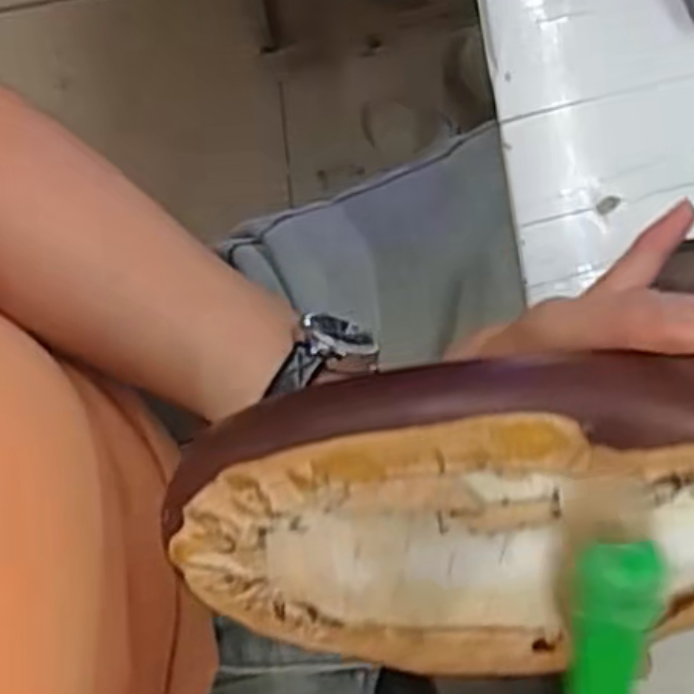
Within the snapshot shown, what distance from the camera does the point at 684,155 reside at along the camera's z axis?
0.366 m

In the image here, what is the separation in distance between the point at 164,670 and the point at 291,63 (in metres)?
1.078

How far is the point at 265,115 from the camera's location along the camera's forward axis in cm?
135.0

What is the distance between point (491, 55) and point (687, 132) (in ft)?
0.293

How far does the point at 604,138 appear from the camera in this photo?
1.230 feet

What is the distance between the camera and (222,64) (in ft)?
4.351

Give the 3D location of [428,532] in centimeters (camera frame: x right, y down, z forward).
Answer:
(1.9, 3.9, 21.4)

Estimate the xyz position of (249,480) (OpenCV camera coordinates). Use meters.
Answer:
(-0.019, 0.027, 0.213)

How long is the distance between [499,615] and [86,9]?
1.294 m

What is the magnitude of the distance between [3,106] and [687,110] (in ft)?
0.824

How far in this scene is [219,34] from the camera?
1320 mm

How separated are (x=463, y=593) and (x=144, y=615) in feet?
0.491

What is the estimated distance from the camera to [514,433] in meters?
0.197

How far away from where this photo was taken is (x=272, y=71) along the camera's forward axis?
4.318 feet

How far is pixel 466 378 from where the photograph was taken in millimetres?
205

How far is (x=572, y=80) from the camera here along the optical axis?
382 mm

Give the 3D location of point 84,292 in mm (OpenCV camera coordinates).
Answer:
(-83, -19, 334)

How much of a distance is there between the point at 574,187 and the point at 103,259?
177mm
